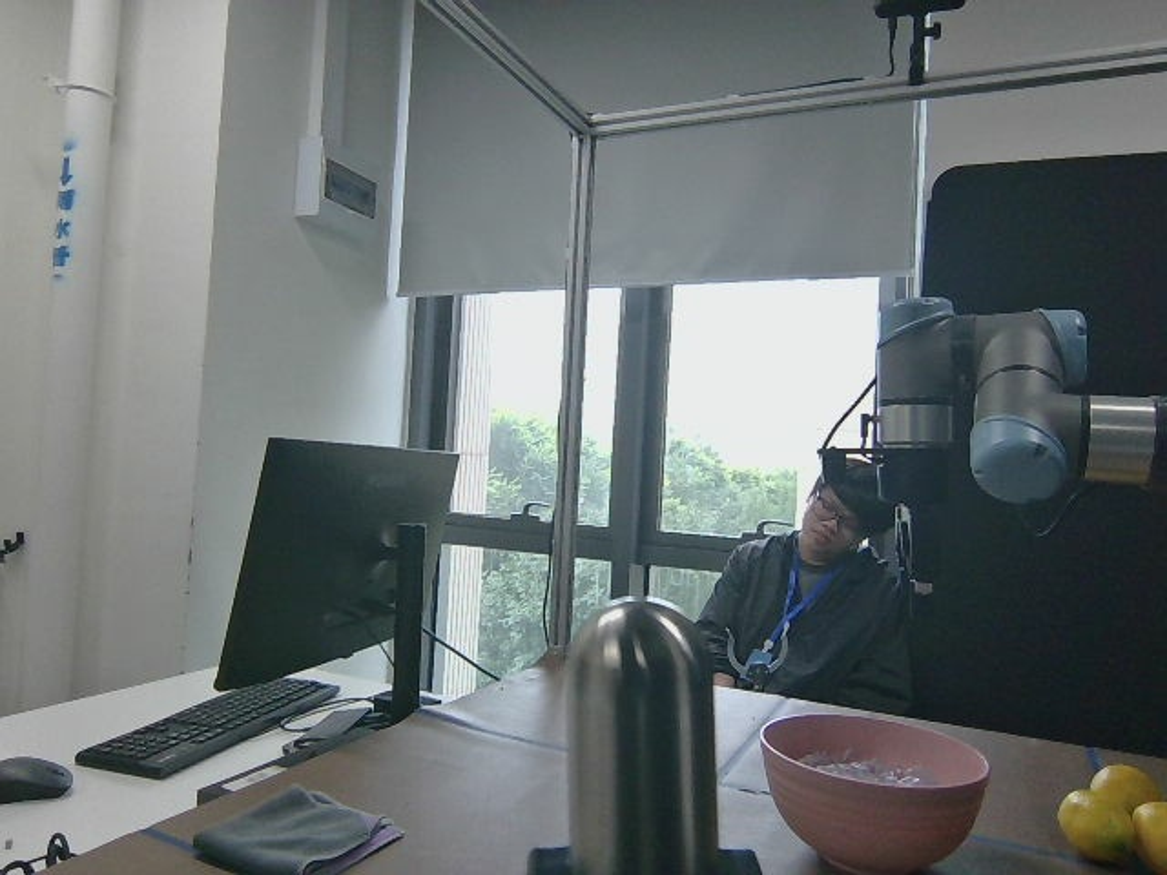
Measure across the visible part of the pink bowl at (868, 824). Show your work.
True span ≈ 17.0 cm
Edge pixels: (768, 780), (977, 812)
Span in the image = √((977 − 768)² + (812 − 780)²) = 211 px
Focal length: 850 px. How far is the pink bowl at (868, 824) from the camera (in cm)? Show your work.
Depth = focal length × true span / span in the image = 850 × 17.0 / 211 = 68.5 cm
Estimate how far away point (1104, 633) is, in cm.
191.6
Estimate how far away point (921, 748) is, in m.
0.830
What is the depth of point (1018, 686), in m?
1.979
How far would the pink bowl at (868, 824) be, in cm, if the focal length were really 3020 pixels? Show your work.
Depth = focal length × true span / span in the image = 3020 × 17.0 / 211 = 243.3 cm
